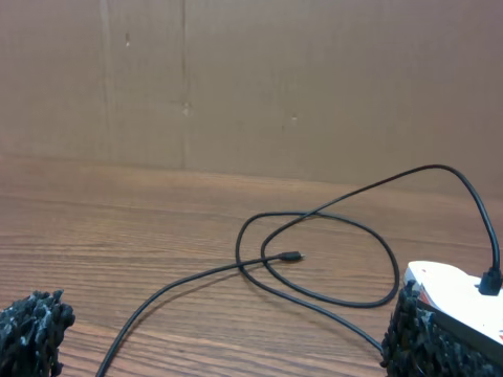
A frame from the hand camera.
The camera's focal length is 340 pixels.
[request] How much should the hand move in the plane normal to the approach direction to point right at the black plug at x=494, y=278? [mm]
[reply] 215 to the right; 110 down
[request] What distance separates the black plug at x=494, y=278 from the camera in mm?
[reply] 274
